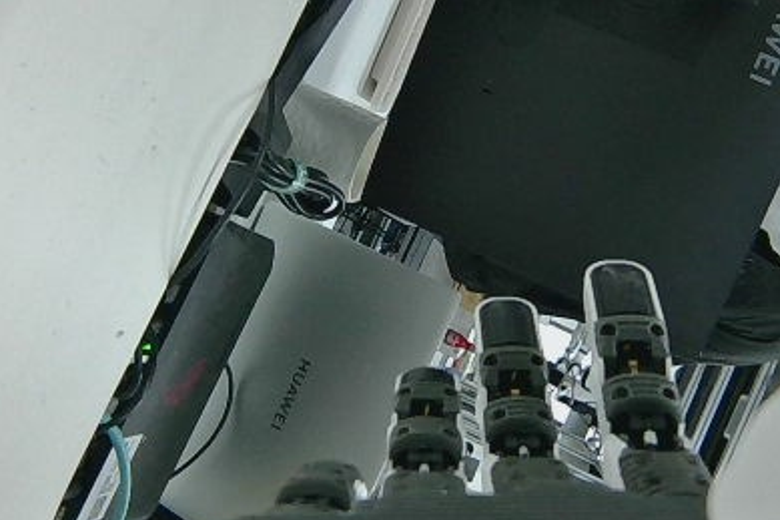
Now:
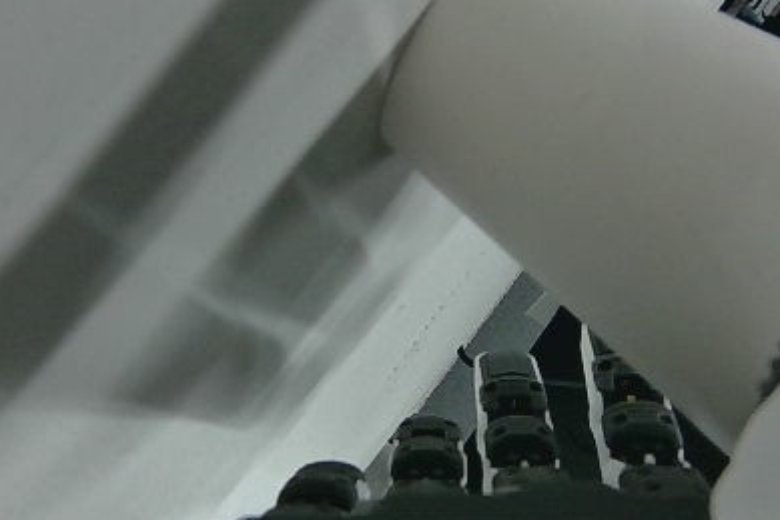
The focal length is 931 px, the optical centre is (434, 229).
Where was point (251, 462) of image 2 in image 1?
out of view
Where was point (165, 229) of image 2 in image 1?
out of view
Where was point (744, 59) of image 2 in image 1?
out of view
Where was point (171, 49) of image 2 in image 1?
out of view
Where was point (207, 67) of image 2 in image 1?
out of view
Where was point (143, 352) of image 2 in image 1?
out of view
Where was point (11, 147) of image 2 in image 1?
out of view
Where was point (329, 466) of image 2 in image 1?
on the gripper
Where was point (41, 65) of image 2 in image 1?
out of view
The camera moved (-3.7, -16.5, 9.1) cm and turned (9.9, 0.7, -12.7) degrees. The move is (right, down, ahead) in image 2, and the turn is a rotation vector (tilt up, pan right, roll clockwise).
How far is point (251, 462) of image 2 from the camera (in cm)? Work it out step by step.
Same point in image 1: out of view, so can't triangulate
Estimated depth ≈ 26.9 cm
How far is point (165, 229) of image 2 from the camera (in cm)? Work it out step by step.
Same point in image 1: out of view, so can't triangulate
Estimated depth ≈ 13.3 cm
